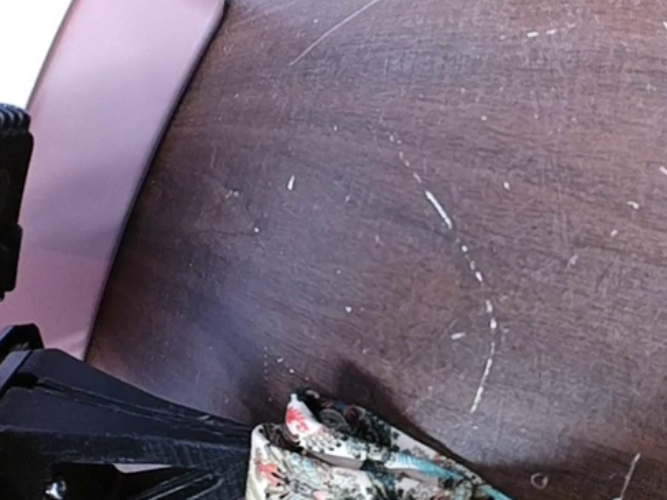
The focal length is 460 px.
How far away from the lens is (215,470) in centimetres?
11.9

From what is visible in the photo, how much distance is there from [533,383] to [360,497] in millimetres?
45

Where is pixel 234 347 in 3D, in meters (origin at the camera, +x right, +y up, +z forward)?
(-0.035, -0.034, 0.159)

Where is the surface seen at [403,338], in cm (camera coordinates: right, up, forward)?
(1.7, -2.1, 11.0)

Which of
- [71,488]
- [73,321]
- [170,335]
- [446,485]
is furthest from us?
[73,321]

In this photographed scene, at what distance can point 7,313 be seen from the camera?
23.1 centimetres

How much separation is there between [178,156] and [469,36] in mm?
166

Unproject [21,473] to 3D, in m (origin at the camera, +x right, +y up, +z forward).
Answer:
(-0.083, -0.056, 0.093)

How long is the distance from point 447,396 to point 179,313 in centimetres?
13.3

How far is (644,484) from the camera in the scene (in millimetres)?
63

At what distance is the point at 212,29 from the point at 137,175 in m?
0.093

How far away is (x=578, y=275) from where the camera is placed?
83 mm

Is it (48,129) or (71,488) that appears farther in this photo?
(48,129)

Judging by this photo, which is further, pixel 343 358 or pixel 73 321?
pixel 73 321

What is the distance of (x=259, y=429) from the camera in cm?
11.0

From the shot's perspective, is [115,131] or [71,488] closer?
[71,488]

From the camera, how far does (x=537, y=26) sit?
10.0cm

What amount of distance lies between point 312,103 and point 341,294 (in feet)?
0.231

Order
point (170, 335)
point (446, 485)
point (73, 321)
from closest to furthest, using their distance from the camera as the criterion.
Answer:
point (446, 485) → point (170, 335) → point (73, 321)

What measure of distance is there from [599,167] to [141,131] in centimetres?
23.0

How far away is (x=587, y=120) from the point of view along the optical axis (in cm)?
8.7

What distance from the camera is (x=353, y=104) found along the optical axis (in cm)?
14.1

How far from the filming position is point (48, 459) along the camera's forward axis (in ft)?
0.316
